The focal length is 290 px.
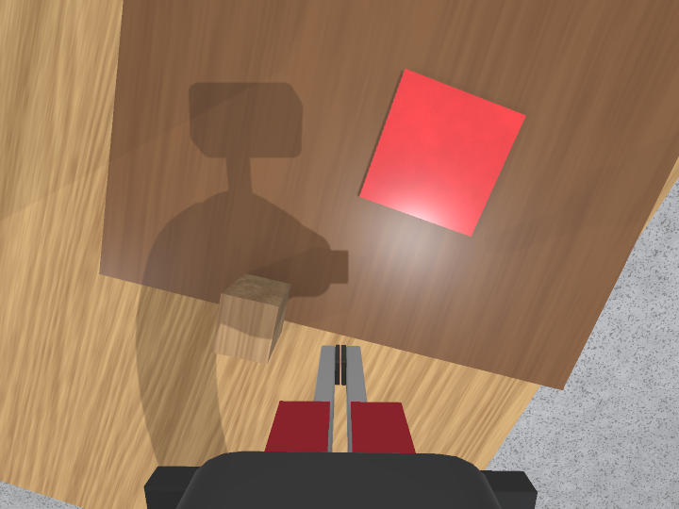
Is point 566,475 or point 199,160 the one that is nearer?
point 199,160

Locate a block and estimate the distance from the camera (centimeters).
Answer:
(251, 318), 17.9 centimeters

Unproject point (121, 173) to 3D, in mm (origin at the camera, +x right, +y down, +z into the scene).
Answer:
(-156, -58, 204)

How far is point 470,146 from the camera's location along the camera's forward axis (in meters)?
0.192

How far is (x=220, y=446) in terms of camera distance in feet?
0.832

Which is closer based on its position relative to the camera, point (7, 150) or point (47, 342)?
point (7, 150)

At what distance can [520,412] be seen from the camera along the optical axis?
0.793 ft

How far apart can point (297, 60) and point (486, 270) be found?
0.198 meters

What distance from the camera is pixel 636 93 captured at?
0.189 meters

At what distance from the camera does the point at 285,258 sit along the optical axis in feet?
0.708

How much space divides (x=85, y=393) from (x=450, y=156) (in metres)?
0.349

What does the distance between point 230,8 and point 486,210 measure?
21.6 centimetres

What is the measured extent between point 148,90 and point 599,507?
182.2 centimetres

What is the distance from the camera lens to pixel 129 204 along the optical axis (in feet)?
0.685

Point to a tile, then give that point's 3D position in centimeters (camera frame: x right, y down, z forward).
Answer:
[439,153], at (6.8, -6.8, 19.3)

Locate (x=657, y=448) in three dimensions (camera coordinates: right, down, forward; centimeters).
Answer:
(116.5, 70.9, 104.7)

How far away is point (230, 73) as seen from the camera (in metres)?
0.190

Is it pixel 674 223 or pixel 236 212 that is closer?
pixel 236 212

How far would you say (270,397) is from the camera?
0.242m
